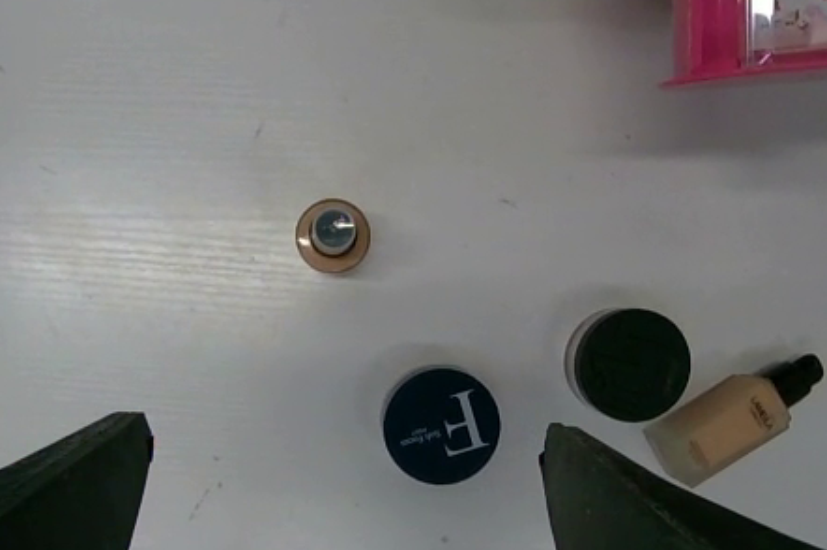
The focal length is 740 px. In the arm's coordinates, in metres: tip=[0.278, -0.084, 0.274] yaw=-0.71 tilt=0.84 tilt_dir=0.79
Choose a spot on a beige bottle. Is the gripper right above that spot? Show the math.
Beige bottle: at (741, 412)
Going straight down, the gripper lands at: (326, 362)
Offset right in the picture ≈ 0.223 m
Offset up in the picture ≈ -0.026 m
Picture right, in the arm's axes = (cos(yaw), sin(yaw)) = (cos(-0.71), sin(-0.71)) = (0.758, -0.652)
Picture up, in the arm's axes = (-sin(yaw), cos(yaw)) = (0.652, 0.758)
Move = offset right × picture right + offset up × picture up = 0.223 × (0.758, -0.652) + (-0.026) × (0.652, 0.758) = (0.152, -0.165) m
New position = tip + move = (0.278, -0.084) + (0.152, -0.165) = (0.430, -0.249) m
Length of the move = √(0.152² + (-0.165)²) = 0.224 m
Lined up (within 0.02 m)? 0.224 ≥ 0.02, so no
